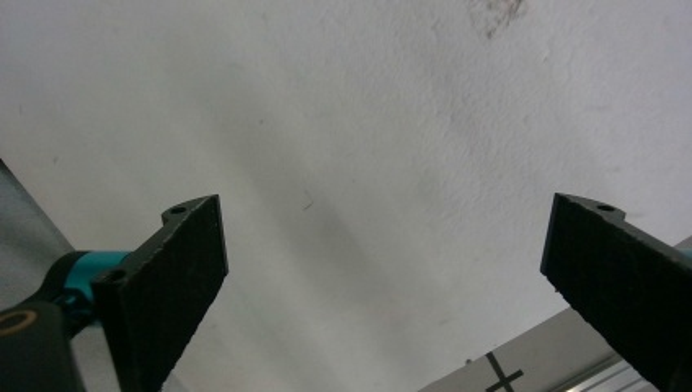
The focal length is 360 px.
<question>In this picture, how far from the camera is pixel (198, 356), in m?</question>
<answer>0.16 meters from the camera.</answer>
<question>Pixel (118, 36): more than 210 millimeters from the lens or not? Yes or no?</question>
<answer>no</answer>
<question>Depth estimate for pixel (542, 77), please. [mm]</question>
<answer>Approximately 152 millimeters.</answer>
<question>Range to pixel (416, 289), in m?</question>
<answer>The camera is 0.16 meters from pixel (416, 289).</answer>
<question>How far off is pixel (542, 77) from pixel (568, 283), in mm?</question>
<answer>They're about 100 millimeters apart.</answer>
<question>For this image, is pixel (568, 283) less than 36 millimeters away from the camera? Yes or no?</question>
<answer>no</answer>
